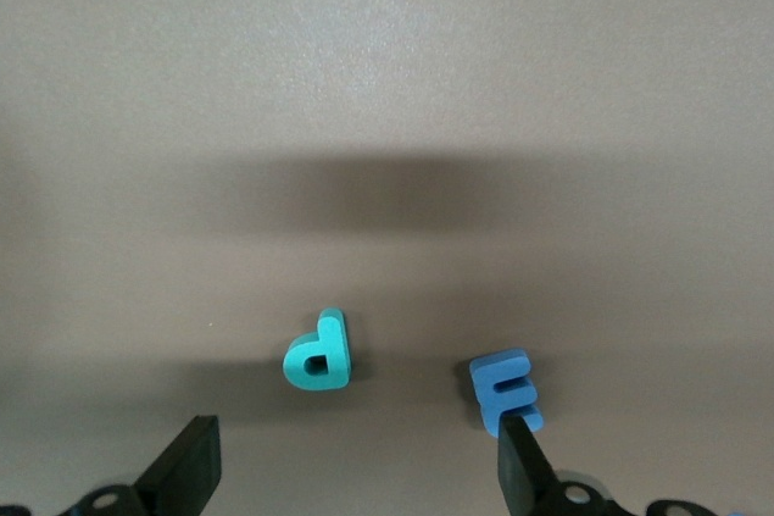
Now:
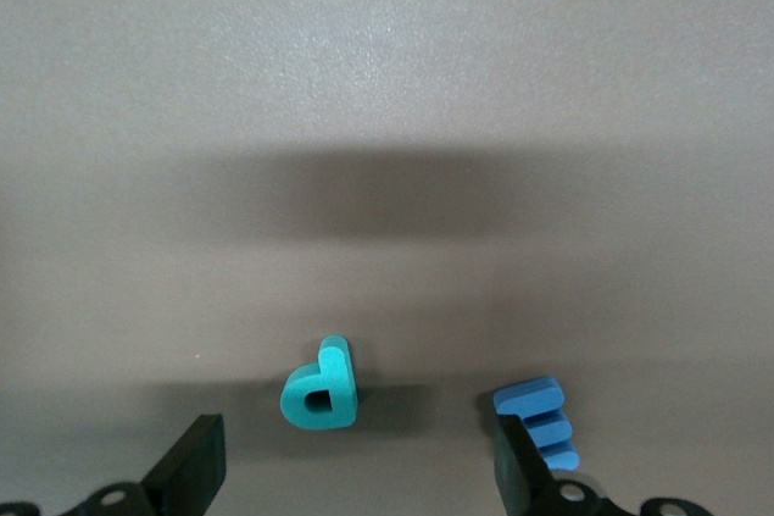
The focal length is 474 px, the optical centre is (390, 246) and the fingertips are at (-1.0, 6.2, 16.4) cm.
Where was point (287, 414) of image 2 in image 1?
[288, 375]
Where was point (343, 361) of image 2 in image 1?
[338, 330]
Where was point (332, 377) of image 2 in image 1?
[329, 344]
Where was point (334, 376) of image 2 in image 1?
[331, 343]
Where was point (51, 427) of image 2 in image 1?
[74, 397]
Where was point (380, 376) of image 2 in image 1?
[371, 343]
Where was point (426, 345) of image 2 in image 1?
[411, 318]
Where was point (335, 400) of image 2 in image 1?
[331, 364]
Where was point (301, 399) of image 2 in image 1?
[301, 362]
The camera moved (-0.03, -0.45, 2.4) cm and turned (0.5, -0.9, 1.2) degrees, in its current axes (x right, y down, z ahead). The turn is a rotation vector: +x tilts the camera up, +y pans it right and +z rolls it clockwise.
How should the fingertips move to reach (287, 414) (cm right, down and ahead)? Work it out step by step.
Same point in image 1: (288, 375)
Lens distortion: small
With the camera's turn undone = (288, 375) rotated by (-0.5, 0.9, -1.2) degrees = (298, 381)
Shift in y = 381 - 414 = -33 px
Pixels from centre = 381 - 246 = 135 px
Depth = (focal length · move down - pixels from centre · move ahead) / shift = (474 · (-0.45) - 135 · 2.4) / (-33) = (-213.3 - 324) / (-33) = -537.3 / (-33) = 16.3 cm
Right of the camera = (x - centre x) · depth / focal length = (287 - 390) · 16.3 / 474 = -3.5 cm
Down from the camera = (y - centre y) · depth / focal length = (414 - 246) · 16.3 / 474 = 5.8 cm
From the fingertips = (right, down, depth) - fingertips = (-3.5, 5.8, 16.3) - (-1.0, 6.2, 16.4) = (-2.5, -0.4, -0.1) cm
Between the fingers? maybe
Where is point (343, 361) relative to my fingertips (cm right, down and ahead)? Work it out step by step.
Same point in image 1: (338, 330)
Lens distortion: small
With the camera's turn undone = (338, 330) rotated by (-0.5, 0.9, -1.2) degrees = (347, 335)
Shift in y = 335 - 361 = -26 px
Pixels from centre = 335 - 246 = 89 px
Depth = (focal length · move down - pixels from centre · move ahead) / shift = (474 · (-0.45) - 89 · 2.4) / (-26) = (-213.3 - 213.6) / (-26) = -426.9 / (-26) = 16.4 cm
Right of the camera = (x - centre x) · depth / focal length = (343 - 390) · 16.4 / 474 = -1.6 cm
Down from the camera = (y - centre y) · depth / focal length = (361 - 246) · 16.4 / 474 = 4.0 cm
From the fingertips = (right, down, depth) - fingertips = (-1.6, 4.0, 16.4) - (-1.0, 6.2, 16.4) = (-0.6, -2.2, 0.0) cm
Between the fingers? no
